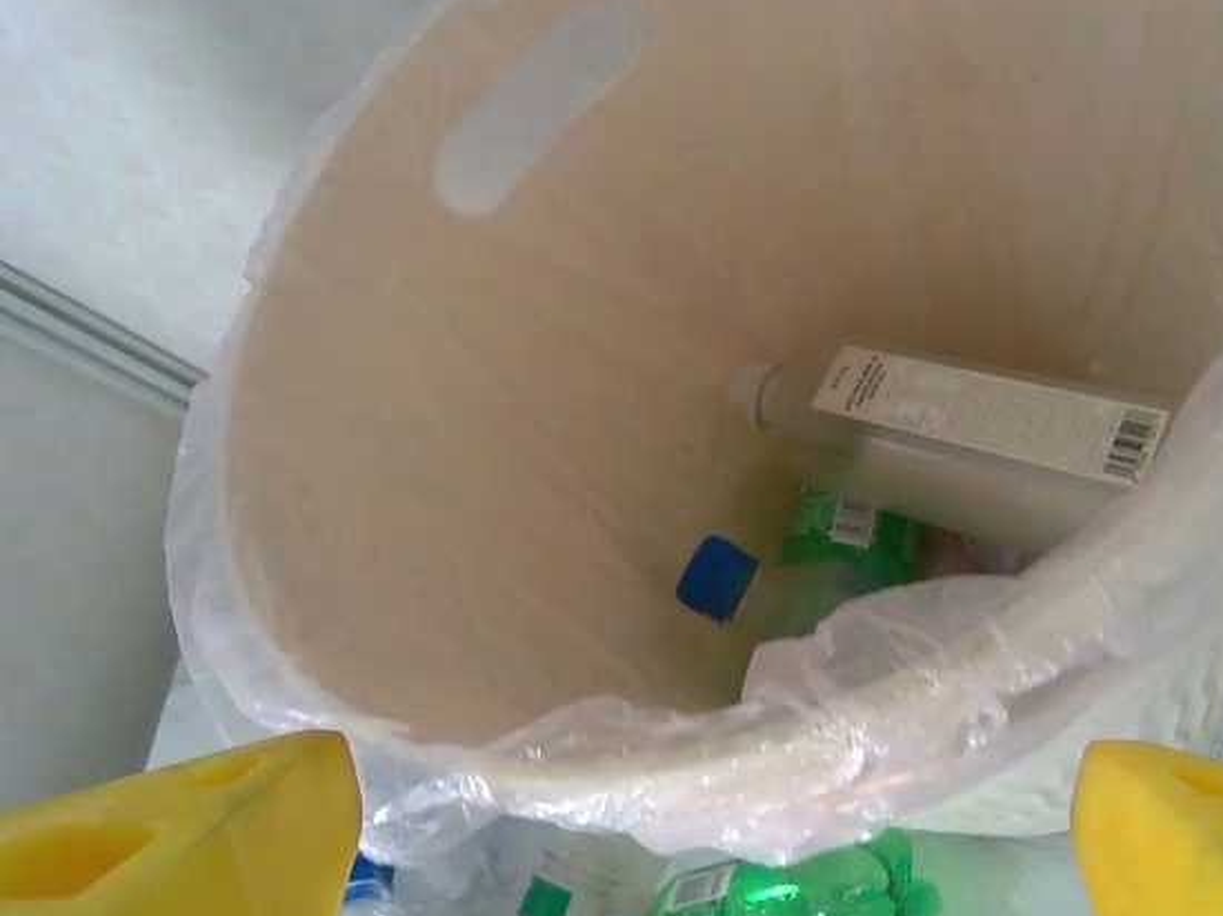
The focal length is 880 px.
What's the actual width across the blue cap, in m? -> Approx. 0.028 meters.
nearer the camera? the tabletop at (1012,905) or the liner -> The liner.
Give me the depth of the white-labelled bottle. [m] -> Approx. 0.322 meters.
